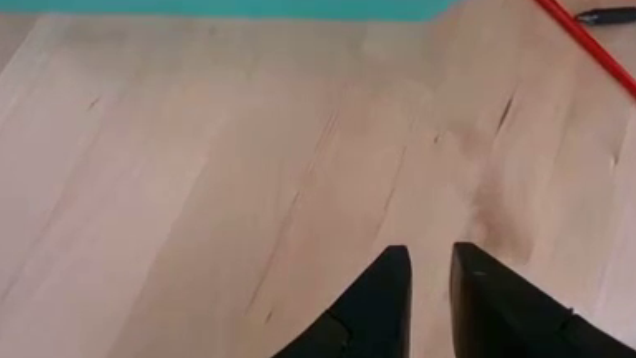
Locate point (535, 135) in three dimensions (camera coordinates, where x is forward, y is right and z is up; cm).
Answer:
(32.5, 13.8, 2.8)

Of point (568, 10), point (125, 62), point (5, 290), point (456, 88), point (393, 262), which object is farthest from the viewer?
point (568, 10)

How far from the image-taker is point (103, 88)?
26.1 cm

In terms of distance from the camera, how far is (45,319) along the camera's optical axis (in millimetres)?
240

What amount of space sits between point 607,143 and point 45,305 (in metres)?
0.334

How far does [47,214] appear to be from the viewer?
247mm

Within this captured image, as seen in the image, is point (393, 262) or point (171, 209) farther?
point (171, 209)

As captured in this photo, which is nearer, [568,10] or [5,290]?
[5,290]

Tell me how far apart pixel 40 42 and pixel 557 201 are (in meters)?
0.294

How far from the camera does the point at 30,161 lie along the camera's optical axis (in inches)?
9.76

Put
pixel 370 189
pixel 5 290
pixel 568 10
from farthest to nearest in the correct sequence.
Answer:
pixel 568 10 > pixel 370 189 > pixel 5 290

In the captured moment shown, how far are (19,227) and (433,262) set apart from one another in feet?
0.653

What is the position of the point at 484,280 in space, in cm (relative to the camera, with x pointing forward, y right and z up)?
(8.2, 2.6, -1.6)

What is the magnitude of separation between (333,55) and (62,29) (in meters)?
0.133

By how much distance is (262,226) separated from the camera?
10.64 inches

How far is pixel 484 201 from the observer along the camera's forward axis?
307 millimetres

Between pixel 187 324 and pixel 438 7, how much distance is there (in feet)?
0.678

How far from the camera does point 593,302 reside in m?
0.316

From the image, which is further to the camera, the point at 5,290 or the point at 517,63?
the point at 517,63

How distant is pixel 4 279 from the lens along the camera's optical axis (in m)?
0.239

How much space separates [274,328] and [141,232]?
0.252ft

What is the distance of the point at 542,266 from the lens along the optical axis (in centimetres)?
31.1

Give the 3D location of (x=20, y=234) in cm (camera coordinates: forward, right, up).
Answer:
(24.3, -12.6, -2.4)
